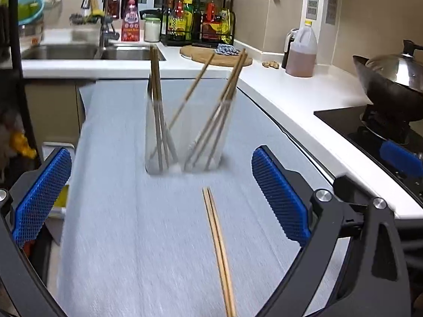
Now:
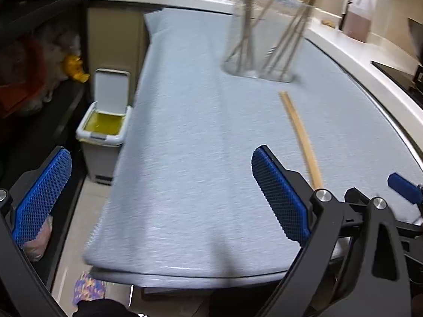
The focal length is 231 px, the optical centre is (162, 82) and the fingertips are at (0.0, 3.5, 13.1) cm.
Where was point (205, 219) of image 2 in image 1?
out of view
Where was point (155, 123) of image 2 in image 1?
[79, 247]
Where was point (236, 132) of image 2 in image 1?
[152, 250]
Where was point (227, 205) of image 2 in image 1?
out of view
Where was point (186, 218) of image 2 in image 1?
out of view
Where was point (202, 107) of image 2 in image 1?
[121, 225]
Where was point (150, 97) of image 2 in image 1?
[75, 216]
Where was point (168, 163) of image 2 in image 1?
[90, 285]
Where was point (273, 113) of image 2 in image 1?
[193, 219]
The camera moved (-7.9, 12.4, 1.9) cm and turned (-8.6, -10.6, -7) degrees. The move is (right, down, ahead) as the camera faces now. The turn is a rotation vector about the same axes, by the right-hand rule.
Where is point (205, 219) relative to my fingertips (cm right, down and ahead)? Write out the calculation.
Match in image 1: out of view, so can't triangulate
Depth ≈ 15.9 cm
Right of the camera ≈ 3.4 cm
Down from the camera ≈ 11.0 cm
Offset = (right, down, depth) - fingertips = (3.4, 11.0, 15.9) - (0.0, 3.5, 13.1) = (3.4, 7.5, 2.8) cm
Between the fingers? no
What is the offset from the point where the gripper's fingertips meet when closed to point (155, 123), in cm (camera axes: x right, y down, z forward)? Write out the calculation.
Match in image 1: (79, 247)
Lens distortion: too large to triangulate
Depth ≈ 26.4 cm
Right of the camera = (x - centre x) × depth / focal length = (155 - 162) × 26.4 / 231 = -0.8 cm
Down from the camera = (y - centre y) × depth / focal length = (123 - 82) × 26.4 / 231 = 4.7 cm
Offset = (right, down, depth) - fingertips = (-0.8, 4.7, 26.4) - (0.0, 3.5, 13.1) = (-0.8, 1.2, 13.3) cm
Between the fingers? no
